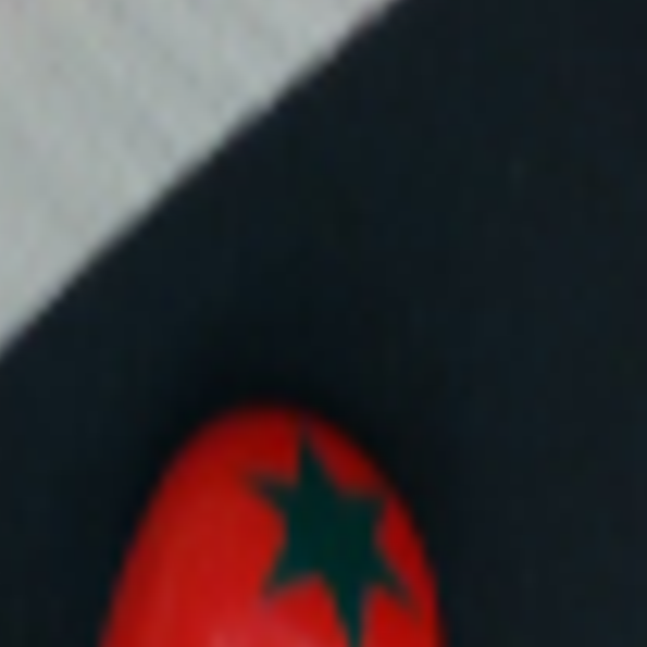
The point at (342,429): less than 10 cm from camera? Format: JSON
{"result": false}
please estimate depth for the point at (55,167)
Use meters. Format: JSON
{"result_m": 0.20}
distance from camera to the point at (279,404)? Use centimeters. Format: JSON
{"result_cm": 22}
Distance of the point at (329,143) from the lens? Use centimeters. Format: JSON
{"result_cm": 20}
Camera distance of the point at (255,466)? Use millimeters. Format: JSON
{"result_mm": 207}
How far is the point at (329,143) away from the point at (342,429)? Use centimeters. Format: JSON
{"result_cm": 3}
